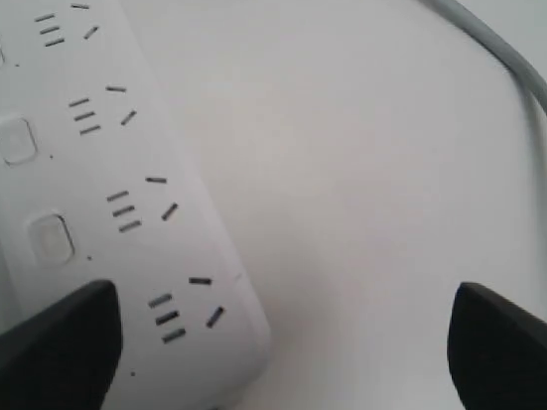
The distance separating the power strip from the fingertips is 0.094 m.
